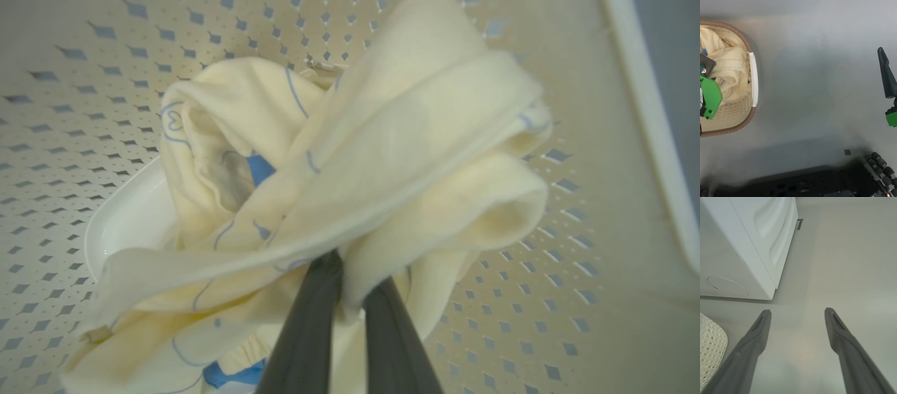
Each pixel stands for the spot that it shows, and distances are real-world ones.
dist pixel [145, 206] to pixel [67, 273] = 62 millimeters
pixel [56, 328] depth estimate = 153 millimeters
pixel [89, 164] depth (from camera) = 125 millimeters
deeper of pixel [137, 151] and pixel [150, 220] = pixel [150, 220]
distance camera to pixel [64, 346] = 154 millimeters
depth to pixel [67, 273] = 165 millimeters
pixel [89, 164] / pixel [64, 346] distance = 122 millimeters
